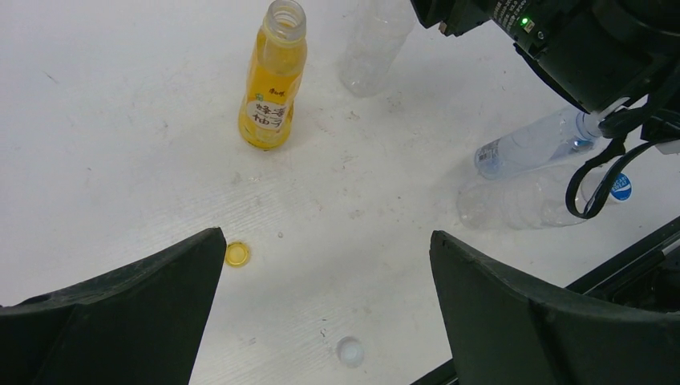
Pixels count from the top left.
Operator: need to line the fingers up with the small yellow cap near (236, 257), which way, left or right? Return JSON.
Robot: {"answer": "left"}
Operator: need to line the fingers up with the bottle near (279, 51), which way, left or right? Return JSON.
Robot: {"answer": "left"}
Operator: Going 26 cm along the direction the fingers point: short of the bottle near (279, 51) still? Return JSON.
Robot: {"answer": false}
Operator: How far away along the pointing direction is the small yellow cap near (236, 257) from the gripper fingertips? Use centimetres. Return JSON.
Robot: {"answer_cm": 12.3}
